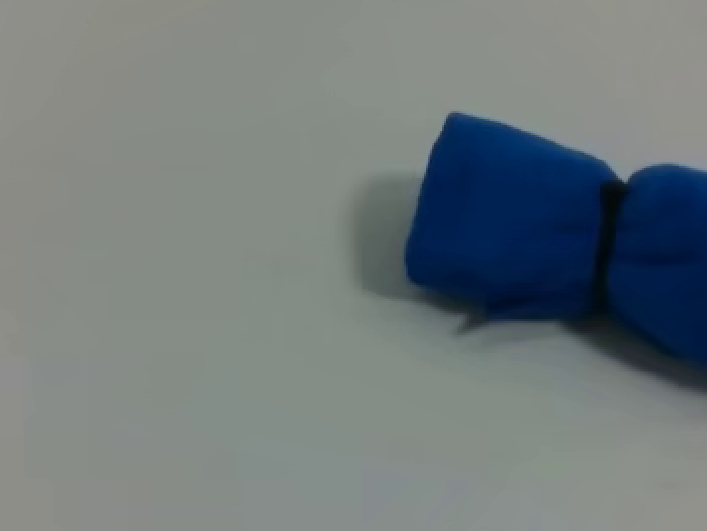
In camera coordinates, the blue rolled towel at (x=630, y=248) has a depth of 42.7 cm.
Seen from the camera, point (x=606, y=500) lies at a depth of 39.8 cm.
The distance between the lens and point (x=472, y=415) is 42.5 cm.
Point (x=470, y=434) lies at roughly 41.9 cm from the camera.
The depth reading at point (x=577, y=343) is 44.6 cm.
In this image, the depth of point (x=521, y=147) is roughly 44.0 cm.
